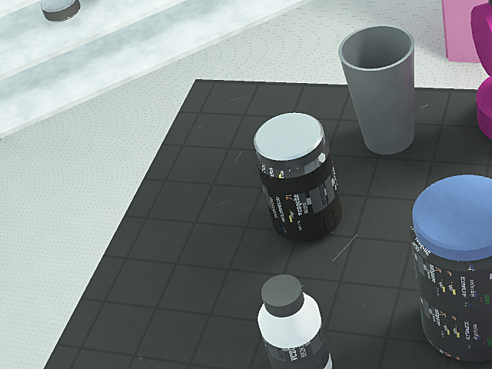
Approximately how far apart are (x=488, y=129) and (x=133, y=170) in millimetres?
1206

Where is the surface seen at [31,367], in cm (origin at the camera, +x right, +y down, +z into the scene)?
(-37.4, 31.9, 170.9)

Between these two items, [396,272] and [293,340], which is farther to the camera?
[396,272]

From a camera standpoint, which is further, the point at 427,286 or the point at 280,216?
the point at 280,216

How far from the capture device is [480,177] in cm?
71.0

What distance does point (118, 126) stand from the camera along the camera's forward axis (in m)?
2.148

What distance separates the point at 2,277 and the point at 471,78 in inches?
40.16

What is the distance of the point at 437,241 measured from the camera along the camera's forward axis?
0.675 metres

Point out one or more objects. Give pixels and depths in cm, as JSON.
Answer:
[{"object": "cup", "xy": [381, 87], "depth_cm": 87.4}, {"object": "jar", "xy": [297, 177], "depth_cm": 81.9}]

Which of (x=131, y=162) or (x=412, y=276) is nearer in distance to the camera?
(x=412, y=276)

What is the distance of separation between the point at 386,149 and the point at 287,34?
53.65 inches

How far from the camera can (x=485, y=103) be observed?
35.90 inches

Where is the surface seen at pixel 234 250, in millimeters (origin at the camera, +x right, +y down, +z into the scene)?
(-11, 60, 892)

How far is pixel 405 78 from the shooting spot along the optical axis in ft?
2.878

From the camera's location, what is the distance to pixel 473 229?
2.219 feet

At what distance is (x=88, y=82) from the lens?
2267mm

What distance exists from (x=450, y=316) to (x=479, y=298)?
32mm

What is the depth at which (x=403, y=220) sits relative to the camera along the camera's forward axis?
34.50 inches
